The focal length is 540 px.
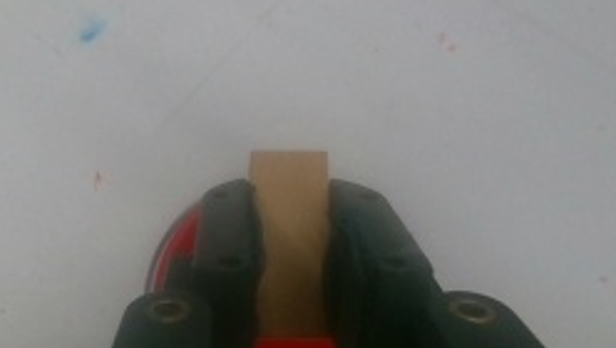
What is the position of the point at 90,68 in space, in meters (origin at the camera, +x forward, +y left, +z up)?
(0.190, 0.078, 0.038)

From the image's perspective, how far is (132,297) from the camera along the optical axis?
159 millimetres

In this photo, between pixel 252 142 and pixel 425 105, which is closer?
pixel 252 142

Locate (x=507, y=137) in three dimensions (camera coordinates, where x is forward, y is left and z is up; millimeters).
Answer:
(213, -74, 13)

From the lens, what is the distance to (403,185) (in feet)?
0.64

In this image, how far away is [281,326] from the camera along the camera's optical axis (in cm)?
9.4

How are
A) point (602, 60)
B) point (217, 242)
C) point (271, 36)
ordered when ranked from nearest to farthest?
point (217, 242) → point (271, 36) → point (602, 60)

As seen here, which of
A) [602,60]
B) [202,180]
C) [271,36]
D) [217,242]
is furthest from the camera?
[602,60]

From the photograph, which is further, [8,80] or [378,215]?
[8,80]

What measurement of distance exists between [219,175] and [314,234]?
9.0 centimetres

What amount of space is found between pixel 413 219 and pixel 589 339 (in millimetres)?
68

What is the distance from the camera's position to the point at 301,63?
0.21 m

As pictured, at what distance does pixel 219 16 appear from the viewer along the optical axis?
0.21 m

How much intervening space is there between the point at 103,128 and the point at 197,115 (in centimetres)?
3.3

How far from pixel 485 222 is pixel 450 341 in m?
0.13

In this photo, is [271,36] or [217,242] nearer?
[217,242]

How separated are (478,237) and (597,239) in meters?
0.04

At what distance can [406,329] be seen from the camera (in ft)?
0.26

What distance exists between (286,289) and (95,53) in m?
0.14

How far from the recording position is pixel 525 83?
0.23 metres

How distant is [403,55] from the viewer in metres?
0.22

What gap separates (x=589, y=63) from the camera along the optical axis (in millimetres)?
237

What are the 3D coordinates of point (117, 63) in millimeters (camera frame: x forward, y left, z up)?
(193, 69, 40)
